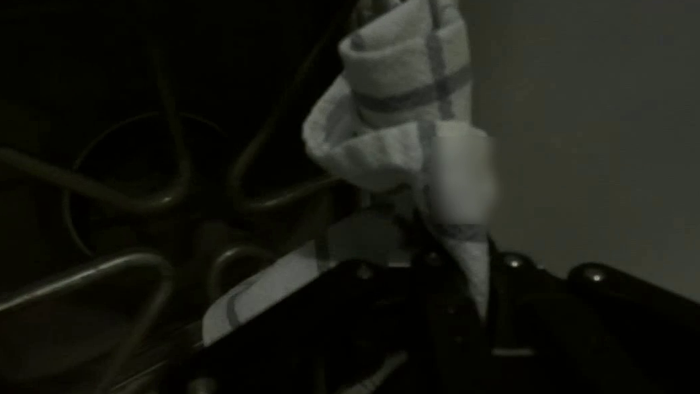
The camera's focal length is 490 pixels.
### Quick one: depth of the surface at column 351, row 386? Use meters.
0.12

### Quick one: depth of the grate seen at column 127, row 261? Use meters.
0.21

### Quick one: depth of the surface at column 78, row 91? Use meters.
0.21

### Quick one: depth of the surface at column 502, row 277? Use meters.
0.12

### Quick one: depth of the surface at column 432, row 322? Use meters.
0.10

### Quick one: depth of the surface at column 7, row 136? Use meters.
0.20

